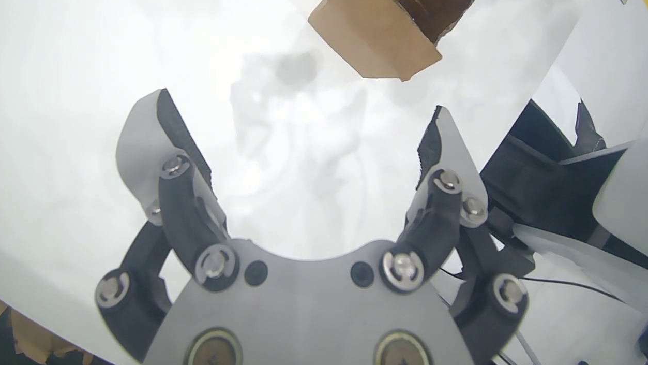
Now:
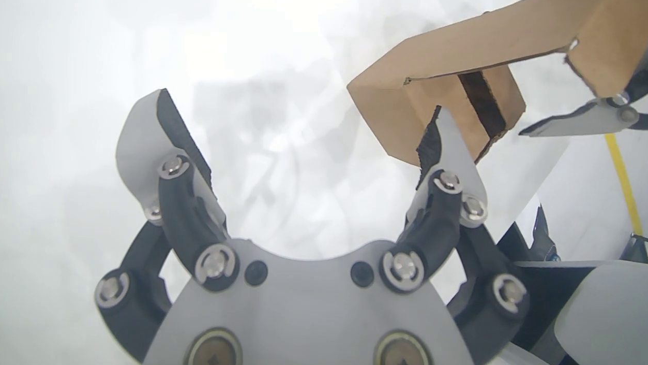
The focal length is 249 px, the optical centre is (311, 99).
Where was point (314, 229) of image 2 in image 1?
[314, 144]
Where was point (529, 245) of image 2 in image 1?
[572, 142]
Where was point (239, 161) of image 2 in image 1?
[232, 98]
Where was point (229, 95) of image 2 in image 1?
[208, 44]
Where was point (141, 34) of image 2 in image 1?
[122, 12]
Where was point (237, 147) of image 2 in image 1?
[227, 87]
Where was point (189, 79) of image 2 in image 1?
[171, 39]
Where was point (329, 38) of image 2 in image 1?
out of view
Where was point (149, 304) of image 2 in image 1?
on the gripper
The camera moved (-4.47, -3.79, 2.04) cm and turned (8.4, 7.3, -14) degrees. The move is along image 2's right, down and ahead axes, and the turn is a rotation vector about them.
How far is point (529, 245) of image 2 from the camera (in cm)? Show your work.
In image 1: (572, 142)
Lens distortion: too large to triangulate
Depth by eye ≈ 62.0 cm
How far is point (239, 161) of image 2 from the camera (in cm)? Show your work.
In image 1: (232, 98)
Lens distortion: small
Without the rotation = (232, 98) rotated by (-8.4, -7.3, 14) degrees = (193, 111)
Parallax in y = 111 - 161 = -50 px
Pixels from centre = 111 - 99 = 12 px
Depth = (focal length * move down - pixels from centre * move ahead) / parallax = (249 * (-3.79) - 12 * 2.04) / (-50) = (-943.71 - 24.48) / (-50) = -968.19 / (-50) = 19.4 cm
